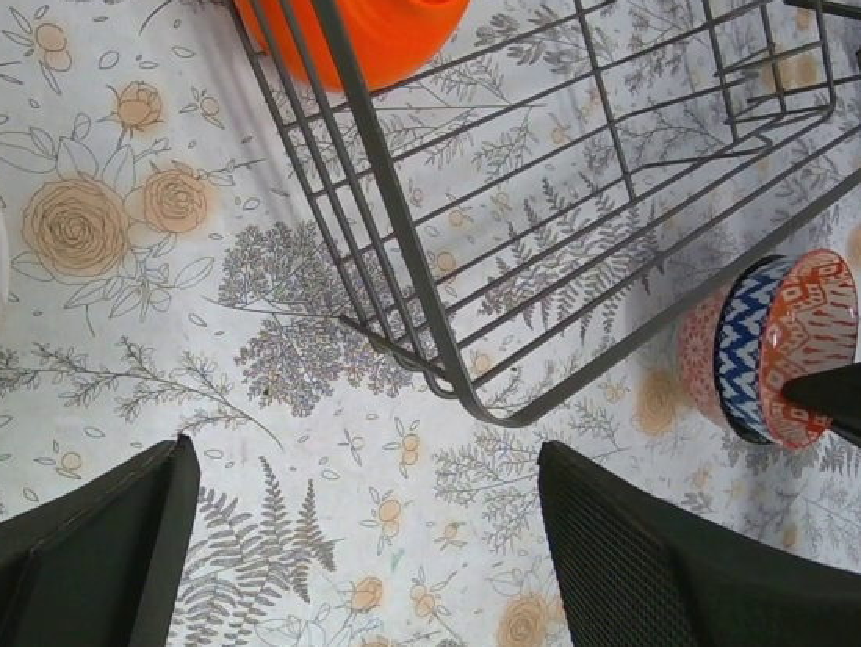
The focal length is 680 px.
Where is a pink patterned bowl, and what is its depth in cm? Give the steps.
Pixel: (810, 336)
Edges: (774, 440), (839, 257)
Apparent size = √((839 - 774)² + (440 - 257)²) = 194 px
Physical size ≈ 11.5 cm
Distance = focal length × physical size / apparent size = 680 × 11.5 / 194 = 40.3 cm
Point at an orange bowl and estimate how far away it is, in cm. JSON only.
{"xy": [399, 11], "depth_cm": 24.4}
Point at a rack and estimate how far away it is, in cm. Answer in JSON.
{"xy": [551, 187], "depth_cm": 38.8}
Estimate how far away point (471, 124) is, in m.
0.350
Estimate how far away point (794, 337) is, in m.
0.429
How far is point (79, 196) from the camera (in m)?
0.265
